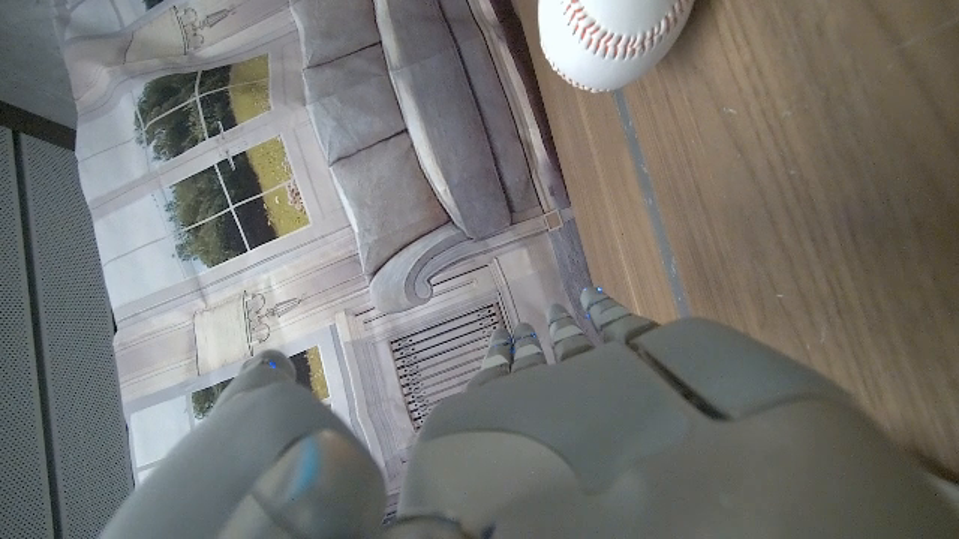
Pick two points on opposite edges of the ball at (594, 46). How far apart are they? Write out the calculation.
Actual size ≈ 5.9 cm
Endpoints: (541, 46), (672, 46)
Size in pixels = 672 − 541 = 131 px
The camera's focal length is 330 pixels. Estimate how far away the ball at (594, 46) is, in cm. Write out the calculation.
Depth = focal length × actual size / size in pixels = 330 × 5.9 / 131 = 14.9 cm
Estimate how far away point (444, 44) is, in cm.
56.2
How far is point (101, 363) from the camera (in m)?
0.576
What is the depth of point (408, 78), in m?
0.550
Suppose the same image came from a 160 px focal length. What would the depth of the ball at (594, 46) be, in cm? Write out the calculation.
Depth = focal length × actual size / size in pixels = 160 × 5.9 / 131 = 7.2 cm
